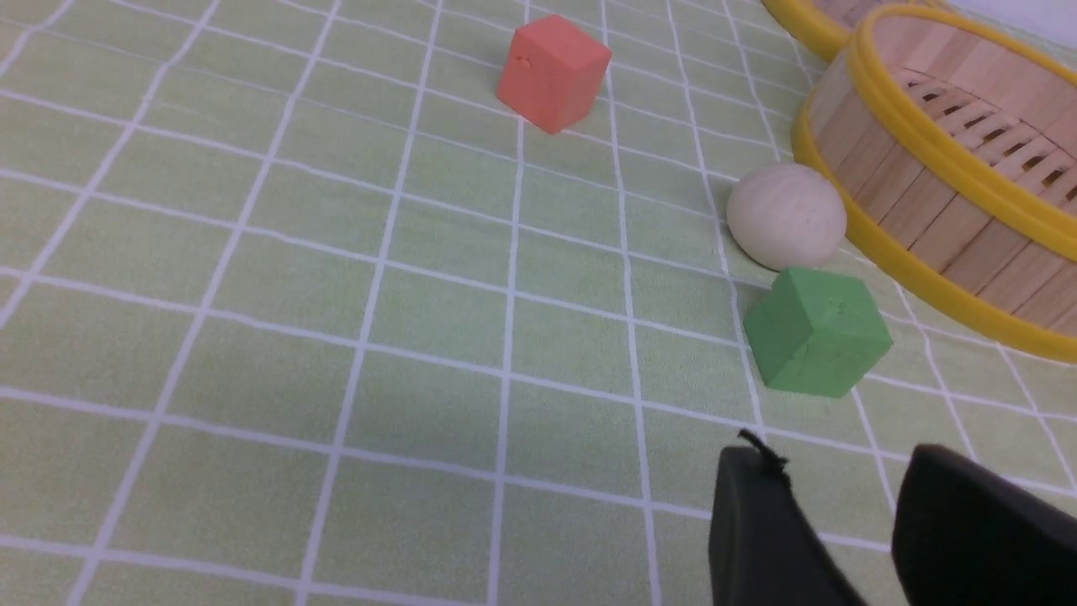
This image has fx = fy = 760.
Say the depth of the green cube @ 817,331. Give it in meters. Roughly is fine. 0.27
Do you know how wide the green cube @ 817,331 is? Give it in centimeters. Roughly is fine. 5
